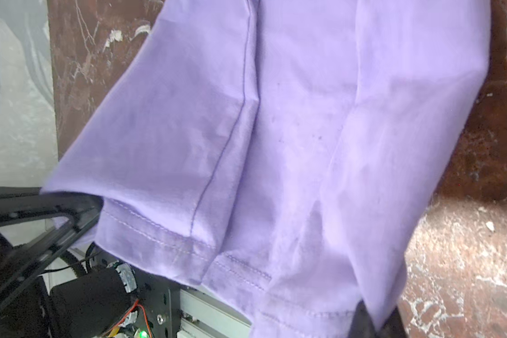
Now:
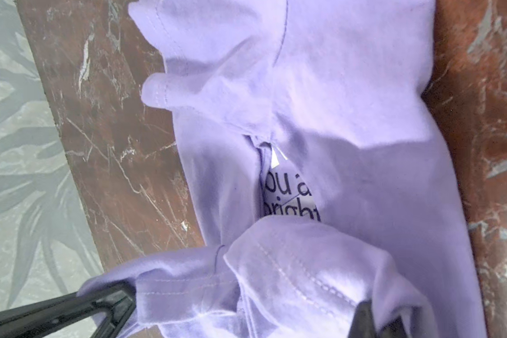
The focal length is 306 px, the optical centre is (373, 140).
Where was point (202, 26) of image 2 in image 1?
out of view
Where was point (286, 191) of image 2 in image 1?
out of view
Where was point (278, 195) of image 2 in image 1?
out of view
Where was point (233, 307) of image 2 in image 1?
out of view
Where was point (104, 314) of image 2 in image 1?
moved
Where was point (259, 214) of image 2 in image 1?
out of view
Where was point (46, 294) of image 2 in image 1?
out of view
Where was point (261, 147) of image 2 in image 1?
out of view
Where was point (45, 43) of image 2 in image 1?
out of view
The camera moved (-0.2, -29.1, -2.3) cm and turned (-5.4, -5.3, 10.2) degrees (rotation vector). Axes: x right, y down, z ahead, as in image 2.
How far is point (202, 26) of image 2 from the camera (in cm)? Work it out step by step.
Same point in image 1: out of view, so can't triangulate
Depth by eye ≈ 16.5 cm
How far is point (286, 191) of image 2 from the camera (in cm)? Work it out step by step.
Same point in image 1: out of view, so can't triangulate
Depth by eye ≈ 18.8 cm
